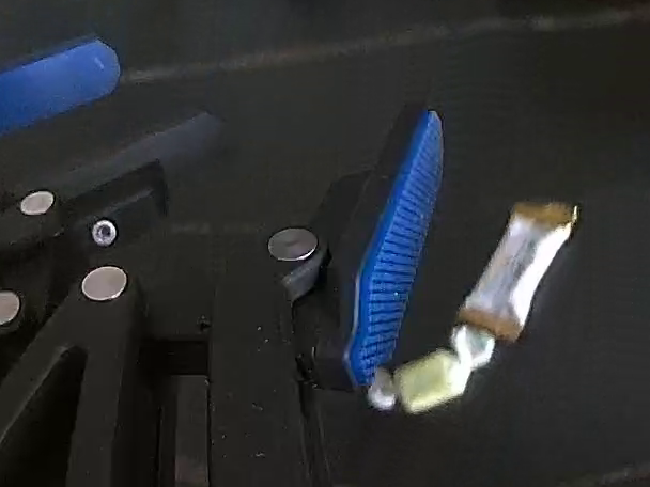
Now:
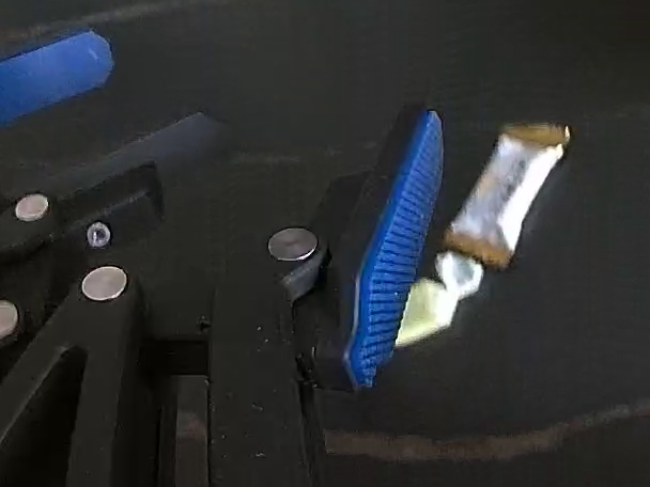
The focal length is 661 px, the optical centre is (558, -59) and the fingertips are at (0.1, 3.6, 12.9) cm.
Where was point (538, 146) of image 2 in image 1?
[547, 226]
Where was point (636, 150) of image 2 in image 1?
[641, 224]
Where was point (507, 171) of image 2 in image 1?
[518, 250]
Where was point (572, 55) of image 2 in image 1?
[579, 134]
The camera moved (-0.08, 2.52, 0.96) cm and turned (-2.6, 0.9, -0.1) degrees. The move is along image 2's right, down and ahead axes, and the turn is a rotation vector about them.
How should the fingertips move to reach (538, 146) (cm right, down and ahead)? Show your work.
Match in image 1: (547, 226)
Lens distortion: too large to triangulate
Depth by eye: about 23.8 cm
Right of the camera: about -0.7 cm
Down from the camera: about 7.7 cm
Offset = (right, down, depth) - fingertips = (-0.7, 7.7, 23.8) - (0.1, 3.6, 12.9) = (-0.8, 4.1, 10.9) cm
Is that point where the fingertips would close? no
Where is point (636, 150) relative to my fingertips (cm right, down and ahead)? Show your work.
Match in image 1: (641, 224)
Lens distortion: too large to triangulate
Depth by eye: about 23.8 cm
Right of the camera: about 2.9 cm
Down from the camera: about 7.8 cm
Offset = (right, down, depth) - fingertips = (2.9, 7.8, 23.8) - (0.1, 3.6, 12.9) = (2.8, 4.2, 10.9) cm
Is that point where the fingertips would close? no
